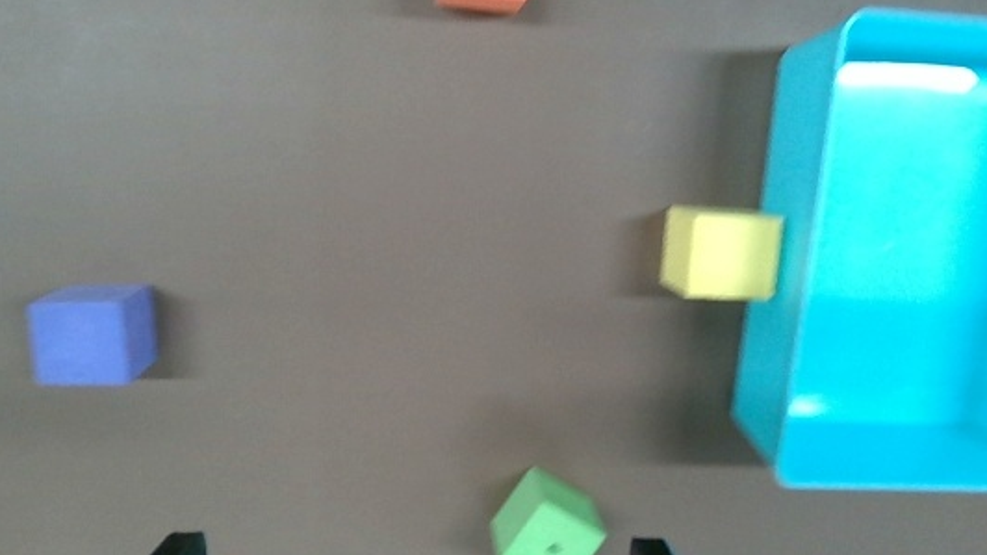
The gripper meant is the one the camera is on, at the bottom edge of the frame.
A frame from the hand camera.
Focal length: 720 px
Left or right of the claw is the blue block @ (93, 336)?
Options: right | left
left
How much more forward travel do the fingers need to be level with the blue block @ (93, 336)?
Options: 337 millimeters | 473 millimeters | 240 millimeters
337 millimeters
